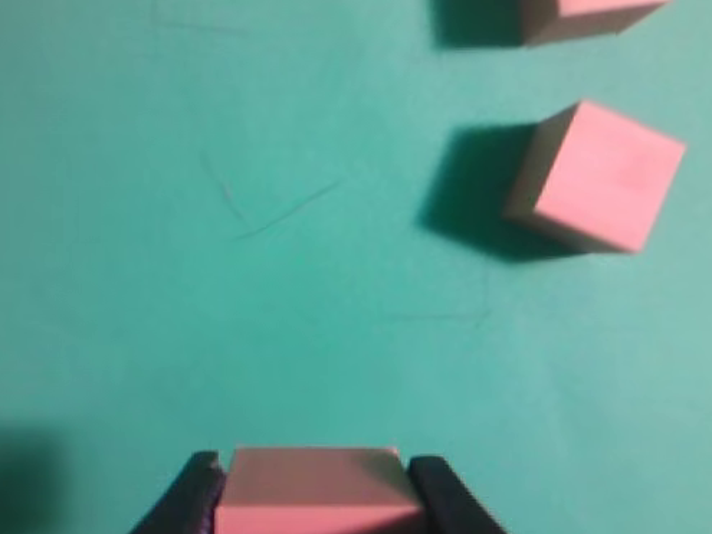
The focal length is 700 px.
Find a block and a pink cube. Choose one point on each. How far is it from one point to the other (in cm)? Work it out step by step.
Block: at (318, 527), depth ≈ 9.9 cm
Pink cube: at (561, 6), depth ≈ 17.8 cm
Difference across the image ≈ 12.1 cm
Depth difference = 17.8 − 9.9 = 7.9 cm
Straight-line distance = √(difference across the image² + depth difference²) = √(12.1² + 7.9²) = 14.5 cm
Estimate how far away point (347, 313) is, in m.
0.211
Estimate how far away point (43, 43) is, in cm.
20.2
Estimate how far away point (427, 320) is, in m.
0.212
